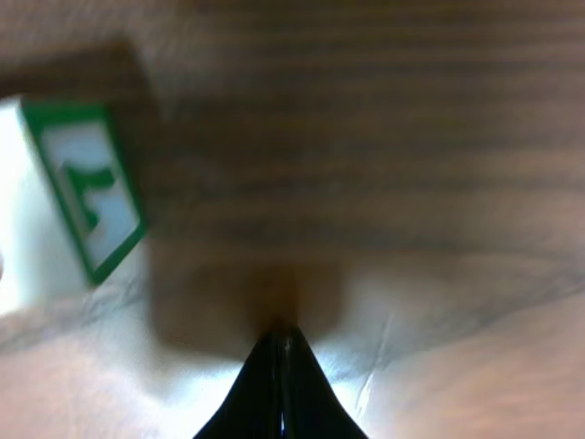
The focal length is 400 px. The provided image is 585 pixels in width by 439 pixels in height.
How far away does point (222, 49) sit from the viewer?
7.8 cm

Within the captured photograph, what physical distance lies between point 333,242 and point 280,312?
0.02 meters

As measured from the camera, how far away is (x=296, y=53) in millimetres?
79

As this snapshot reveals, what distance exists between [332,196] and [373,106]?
21mm

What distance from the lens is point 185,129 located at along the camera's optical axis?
8.1 centimetres

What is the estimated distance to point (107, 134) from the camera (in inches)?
3.09

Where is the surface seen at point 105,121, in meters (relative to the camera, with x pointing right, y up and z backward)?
(-0.038, 0.020, -0.079)

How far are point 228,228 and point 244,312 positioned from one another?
0.02 metres

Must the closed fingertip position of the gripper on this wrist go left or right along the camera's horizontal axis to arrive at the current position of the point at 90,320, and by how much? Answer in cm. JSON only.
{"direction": "left", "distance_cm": 4.3}

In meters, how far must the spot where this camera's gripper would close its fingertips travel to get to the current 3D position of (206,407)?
0.02

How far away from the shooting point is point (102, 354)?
0.09m

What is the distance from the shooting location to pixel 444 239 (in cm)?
9.1

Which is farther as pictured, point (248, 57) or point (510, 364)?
point (510, 364)

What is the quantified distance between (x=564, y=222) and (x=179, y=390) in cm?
10.0

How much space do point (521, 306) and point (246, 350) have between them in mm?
67

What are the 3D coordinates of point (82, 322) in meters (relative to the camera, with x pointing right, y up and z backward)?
(-0.050, -0.024, -0.091)

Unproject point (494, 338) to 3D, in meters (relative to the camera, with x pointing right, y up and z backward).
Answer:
(0.050, -0.029, -0.099)

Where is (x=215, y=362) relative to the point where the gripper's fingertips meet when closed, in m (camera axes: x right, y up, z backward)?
(-0.014, -0.001, -0.002)

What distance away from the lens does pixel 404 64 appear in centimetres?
8.1

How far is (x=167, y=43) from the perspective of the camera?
0.251 ft

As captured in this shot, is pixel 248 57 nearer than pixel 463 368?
Yes

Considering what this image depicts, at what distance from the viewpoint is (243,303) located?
0.09 meters

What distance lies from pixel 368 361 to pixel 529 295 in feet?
0.14
